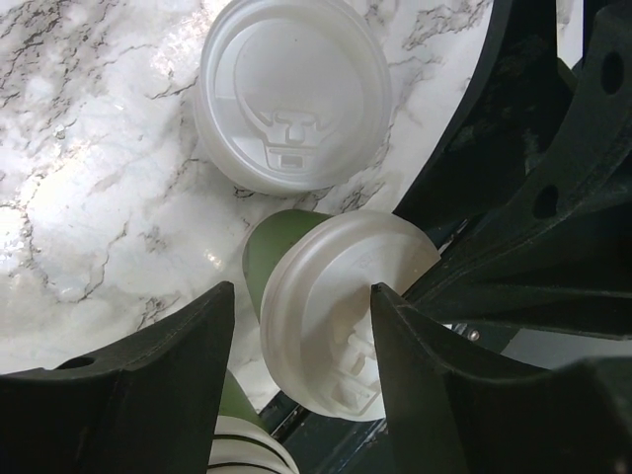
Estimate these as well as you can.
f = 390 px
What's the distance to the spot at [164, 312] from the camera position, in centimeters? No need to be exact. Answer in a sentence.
Measured from the camera, the spot at [164, 312] is 24 cm away.
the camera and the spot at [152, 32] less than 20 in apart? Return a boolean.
true
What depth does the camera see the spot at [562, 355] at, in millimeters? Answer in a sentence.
The depth of the spot at [562, 355] is 406 mm.
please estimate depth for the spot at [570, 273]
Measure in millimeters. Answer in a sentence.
The depth of the spot at [570, 273] is 120 mm.
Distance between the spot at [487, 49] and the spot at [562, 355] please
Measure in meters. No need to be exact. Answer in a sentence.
The actual distance between the spot at [487, 49] and the spot at [562, 355] is close to 0.38 m.
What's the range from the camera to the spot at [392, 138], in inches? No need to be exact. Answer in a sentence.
The z-distance from the camera to the spot at [392, 138] is 11 in.
